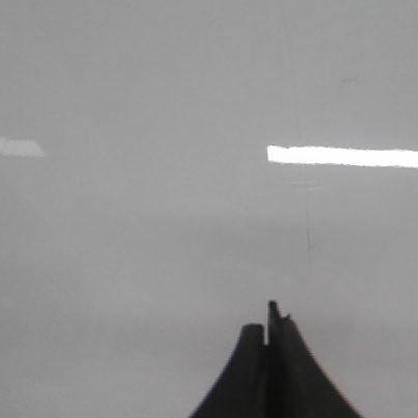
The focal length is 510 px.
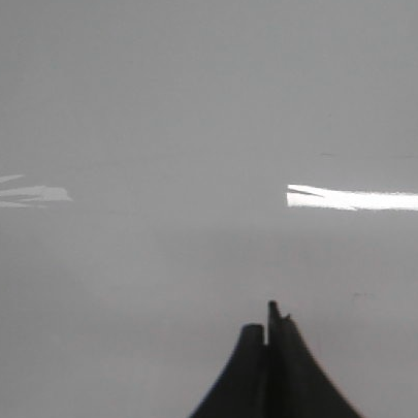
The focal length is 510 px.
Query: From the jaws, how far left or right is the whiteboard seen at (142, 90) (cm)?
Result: left 9.2
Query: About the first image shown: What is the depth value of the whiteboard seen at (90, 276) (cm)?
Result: 32.7
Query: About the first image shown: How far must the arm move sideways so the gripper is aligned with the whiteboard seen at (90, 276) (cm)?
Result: left 11.4
